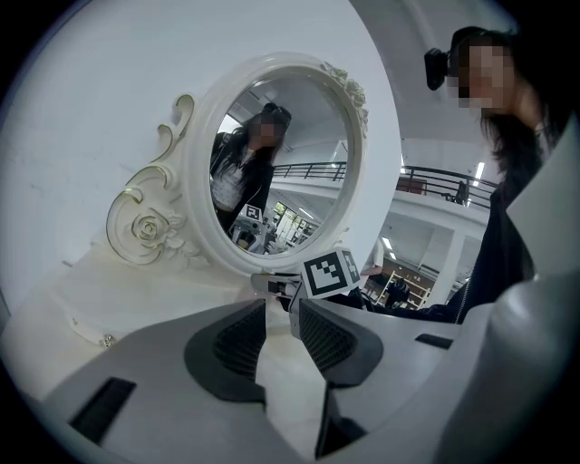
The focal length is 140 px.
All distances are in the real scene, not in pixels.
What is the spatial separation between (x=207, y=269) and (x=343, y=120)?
602mm

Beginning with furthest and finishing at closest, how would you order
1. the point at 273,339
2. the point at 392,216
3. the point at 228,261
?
the point at 392,216, the point at 273,339, the point at 228,261

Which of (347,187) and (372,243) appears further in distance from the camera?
(372,243)

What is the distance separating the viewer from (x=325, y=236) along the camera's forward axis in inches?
18.31

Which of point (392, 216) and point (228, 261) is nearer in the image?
point (228, 261)

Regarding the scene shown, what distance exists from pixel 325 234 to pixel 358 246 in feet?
1.114

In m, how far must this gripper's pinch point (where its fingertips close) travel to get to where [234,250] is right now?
0.207

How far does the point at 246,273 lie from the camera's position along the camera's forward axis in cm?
30.5

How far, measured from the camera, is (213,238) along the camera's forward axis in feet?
0.788

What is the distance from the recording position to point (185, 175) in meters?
0.181

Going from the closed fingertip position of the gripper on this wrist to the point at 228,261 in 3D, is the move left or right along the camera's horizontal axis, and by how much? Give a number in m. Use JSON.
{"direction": "left", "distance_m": 0.133}

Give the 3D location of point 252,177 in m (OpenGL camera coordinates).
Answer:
(-0.078, 0.118, -0.284)

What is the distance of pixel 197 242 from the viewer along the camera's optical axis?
0.229m

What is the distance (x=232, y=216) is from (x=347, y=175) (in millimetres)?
441

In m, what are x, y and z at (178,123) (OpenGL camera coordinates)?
(-0.172, 0.169, -0.147)

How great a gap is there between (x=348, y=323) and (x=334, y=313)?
1.5 centimetres

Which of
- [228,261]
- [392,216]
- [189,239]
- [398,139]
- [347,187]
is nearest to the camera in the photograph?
[189,239]

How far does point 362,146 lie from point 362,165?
7.1 cm

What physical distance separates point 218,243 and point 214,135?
7.75 inches

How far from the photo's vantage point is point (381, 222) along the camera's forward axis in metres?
0.871

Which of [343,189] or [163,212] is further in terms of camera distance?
[343,189]

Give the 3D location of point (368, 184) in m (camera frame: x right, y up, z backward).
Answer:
(0.359, 0.207, -0.542)

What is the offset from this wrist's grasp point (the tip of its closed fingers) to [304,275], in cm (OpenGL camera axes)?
(1.7, -1.1, -8.3)

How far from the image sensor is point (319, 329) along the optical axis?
0.265ft

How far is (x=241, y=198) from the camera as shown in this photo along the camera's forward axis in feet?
0.935

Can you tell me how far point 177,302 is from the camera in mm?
187

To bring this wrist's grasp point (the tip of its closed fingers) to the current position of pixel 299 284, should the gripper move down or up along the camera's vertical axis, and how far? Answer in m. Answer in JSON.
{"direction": "down", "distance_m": 0.031}
